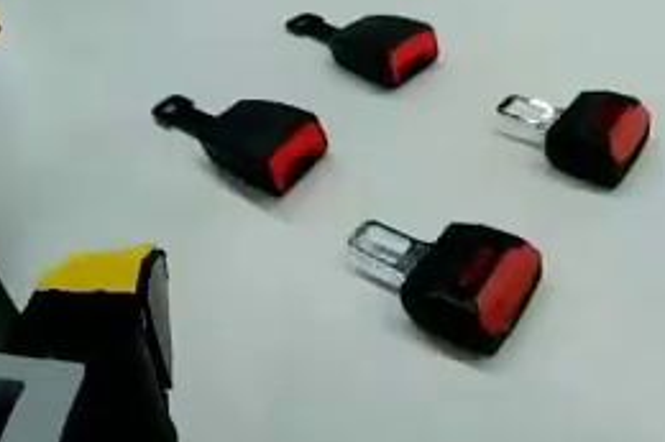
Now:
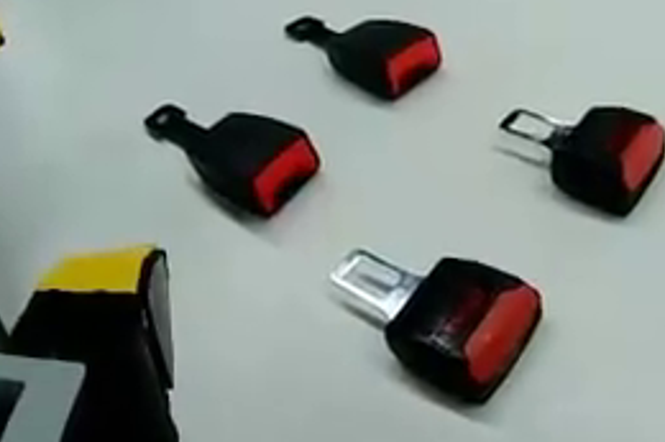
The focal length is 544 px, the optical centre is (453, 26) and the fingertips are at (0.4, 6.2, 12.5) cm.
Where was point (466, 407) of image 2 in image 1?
[477, 358]
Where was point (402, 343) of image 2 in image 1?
[416, 302]
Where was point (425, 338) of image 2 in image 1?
[437, 295]
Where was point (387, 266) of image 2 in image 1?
[398, 235]
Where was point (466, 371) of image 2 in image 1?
[478, 323]
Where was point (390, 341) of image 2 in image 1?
[403, 301]
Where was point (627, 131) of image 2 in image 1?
[614, 111]
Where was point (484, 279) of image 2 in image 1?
[491, 240]
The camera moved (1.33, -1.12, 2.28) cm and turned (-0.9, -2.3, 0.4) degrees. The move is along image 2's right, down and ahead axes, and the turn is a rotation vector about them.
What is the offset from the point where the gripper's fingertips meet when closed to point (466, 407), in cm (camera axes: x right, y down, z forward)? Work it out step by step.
In image 1: (477, 358)
Lens distortion: too large to triangulate
Estimated depth ≈ 17.0 cm
Right of the camera ≈ 0.5 cm
Down from the camera ≈ 14.5 cm
Offset = (right, down, depth) - fingertips = (0.5, 14.5, 17.0) - (0.4, 6.2, 12.5) = (0.1, 8.3, 4.5) cm
Would closing now pinch that exact spot? no
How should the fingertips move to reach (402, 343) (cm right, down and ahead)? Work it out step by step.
In image 1: (416, 302)
Lens distortion: too large to triangulate
Estimated depth ≈ 17.8 cm
Right of the camera ≈ -1.9 cm
Down from the camera ≈ 11.9 cm
Offset = (right, down, depth) - fingertips = (-1.9, 11.9, 17.8) - (0.4, 6.2, 12.5) = (-2.3, 5.7, 5.3) cm
Would closing now pinch that exact spot? no
